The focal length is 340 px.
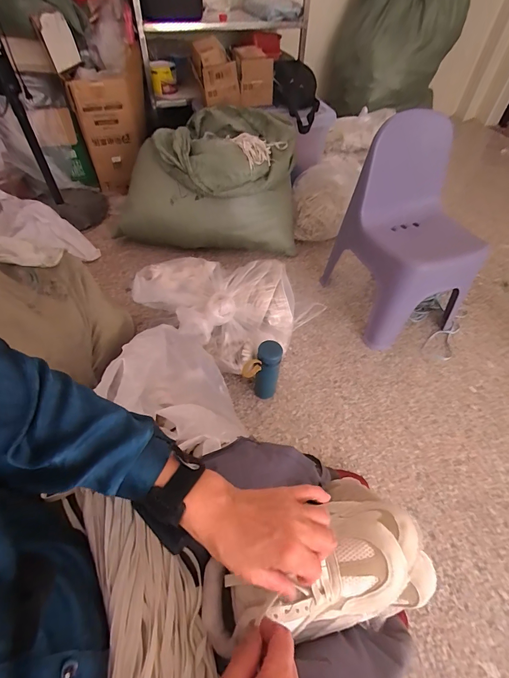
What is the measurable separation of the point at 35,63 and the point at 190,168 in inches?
32.37

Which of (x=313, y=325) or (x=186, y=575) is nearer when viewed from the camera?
(x=186, y=575)

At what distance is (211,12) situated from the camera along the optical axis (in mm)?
1285

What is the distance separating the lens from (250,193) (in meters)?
1.208

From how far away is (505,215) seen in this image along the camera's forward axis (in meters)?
1.655

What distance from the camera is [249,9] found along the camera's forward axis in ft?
4.334

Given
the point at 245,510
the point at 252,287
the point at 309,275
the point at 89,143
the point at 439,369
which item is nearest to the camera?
the point at 245,510

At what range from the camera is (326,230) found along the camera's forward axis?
139.6cm

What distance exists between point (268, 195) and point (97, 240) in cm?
77.6

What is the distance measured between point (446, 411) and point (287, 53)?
1.573 meters

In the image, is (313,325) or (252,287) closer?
(252,287)

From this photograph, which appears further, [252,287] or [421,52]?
[421,52]

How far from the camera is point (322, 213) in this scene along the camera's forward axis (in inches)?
52.27

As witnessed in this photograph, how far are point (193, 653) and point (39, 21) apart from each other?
6.916 feet

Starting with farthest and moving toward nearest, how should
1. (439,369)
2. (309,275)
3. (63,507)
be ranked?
(309,275)
(439,369)
(63,507)

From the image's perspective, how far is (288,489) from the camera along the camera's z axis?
35.1 cm

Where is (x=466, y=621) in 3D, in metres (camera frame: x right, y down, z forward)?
(0.440, 0.586, 0.695)

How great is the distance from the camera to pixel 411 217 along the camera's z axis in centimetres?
104.3

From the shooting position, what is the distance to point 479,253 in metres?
0.945

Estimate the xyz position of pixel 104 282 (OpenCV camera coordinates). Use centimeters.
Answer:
(-58.1, -22.0, 130.1)

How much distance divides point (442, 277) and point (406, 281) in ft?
0.306

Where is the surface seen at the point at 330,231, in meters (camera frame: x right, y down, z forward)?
(0.319, -0.449, 1.400)

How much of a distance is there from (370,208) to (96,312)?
0.837 metres
